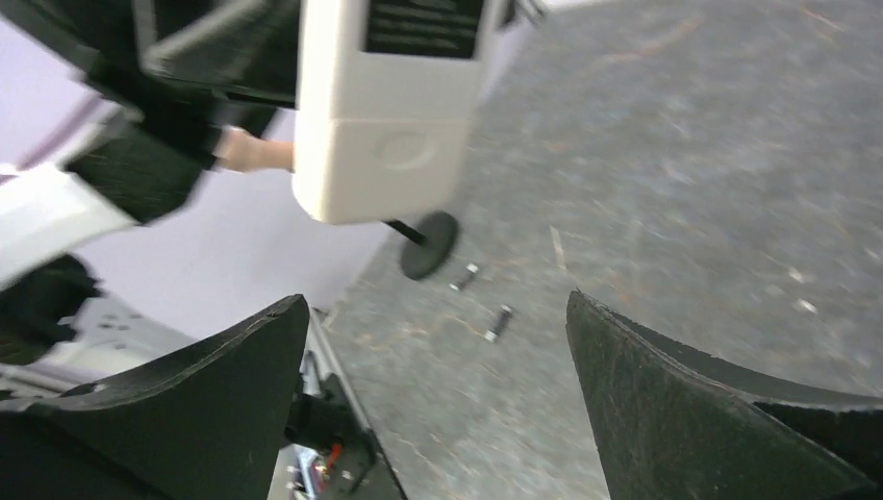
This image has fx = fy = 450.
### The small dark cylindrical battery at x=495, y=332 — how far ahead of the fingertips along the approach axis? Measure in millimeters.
168mm more.

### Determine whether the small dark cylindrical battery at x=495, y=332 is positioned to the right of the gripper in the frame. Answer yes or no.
yes

